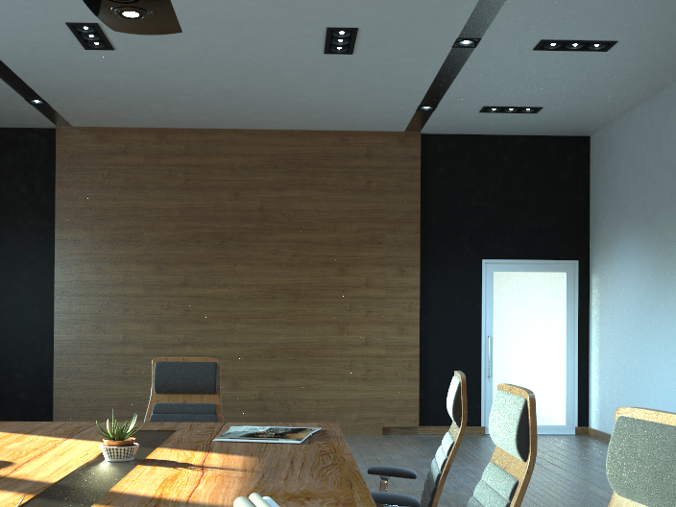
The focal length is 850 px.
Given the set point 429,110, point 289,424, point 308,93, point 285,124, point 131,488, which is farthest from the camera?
point 285,124

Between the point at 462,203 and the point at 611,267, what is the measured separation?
1937 mm

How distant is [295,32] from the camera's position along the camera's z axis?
7.11 meters

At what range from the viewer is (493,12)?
668cm

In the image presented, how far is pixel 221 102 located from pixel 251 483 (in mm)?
7070

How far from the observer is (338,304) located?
34.0ft

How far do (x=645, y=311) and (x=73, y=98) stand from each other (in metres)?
6.43

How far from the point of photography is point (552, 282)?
10642 mm

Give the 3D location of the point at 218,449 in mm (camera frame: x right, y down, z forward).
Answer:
(-486, 798, 3401)

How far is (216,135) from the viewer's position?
1045cm

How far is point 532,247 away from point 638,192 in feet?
5.58

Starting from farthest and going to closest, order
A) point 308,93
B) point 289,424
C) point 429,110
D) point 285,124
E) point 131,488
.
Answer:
point 285,124 > point 429,110 > point 308,93 > point 289,424 > point 131,488

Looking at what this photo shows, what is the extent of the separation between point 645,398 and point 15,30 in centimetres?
696

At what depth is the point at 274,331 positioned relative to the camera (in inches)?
405

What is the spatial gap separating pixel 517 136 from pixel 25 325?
647 centimetres

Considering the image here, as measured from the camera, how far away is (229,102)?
9.26 metres

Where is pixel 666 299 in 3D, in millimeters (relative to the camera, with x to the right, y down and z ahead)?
(3239, 453, 8444)

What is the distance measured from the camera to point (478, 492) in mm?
2708

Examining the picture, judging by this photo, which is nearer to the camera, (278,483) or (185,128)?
(278,483)

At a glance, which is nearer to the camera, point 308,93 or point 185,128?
point 308,93

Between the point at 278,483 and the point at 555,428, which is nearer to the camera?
the point at 278,483

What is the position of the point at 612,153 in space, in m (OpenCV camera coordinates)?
(3.17, -1.15, 10.05)

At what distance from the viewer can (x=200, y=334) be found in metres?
10.2
